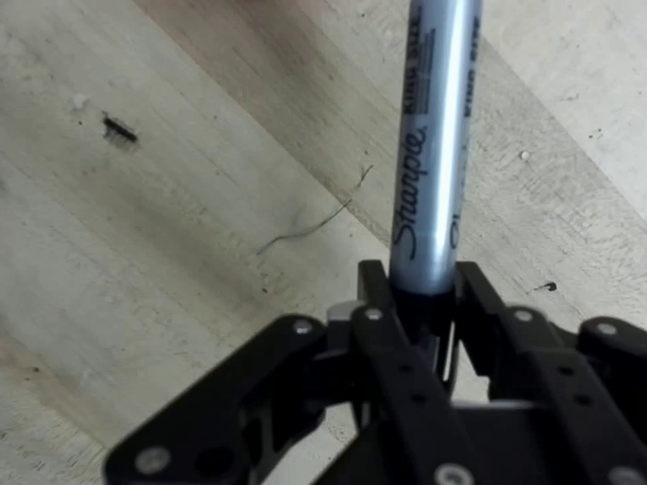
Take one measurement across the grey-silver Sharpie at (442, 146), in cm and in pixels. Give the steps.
True span ~ 2.0 cm
Endpoints: (399, 143), (467, 149)
Span in pixels = sqrt((467 - 399)**2 + (149 - 143)**2) = 68 px
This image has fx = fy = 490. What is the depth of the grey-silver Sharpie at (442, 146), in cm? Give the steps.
Distance = focal length * true span / span in pixels = 490 * 2.0 / 68 = 14.4 cm
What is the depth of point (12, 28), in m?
0.21
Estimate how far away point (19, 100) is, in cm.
21.7
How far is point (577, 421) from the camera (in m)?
0.08
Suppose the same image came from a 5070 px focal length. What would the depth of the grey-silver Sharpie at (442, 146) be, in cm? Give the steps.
Distance = focal length * true span / span in pixels = 5070 * 2.0 / 68 = 149.1 cm
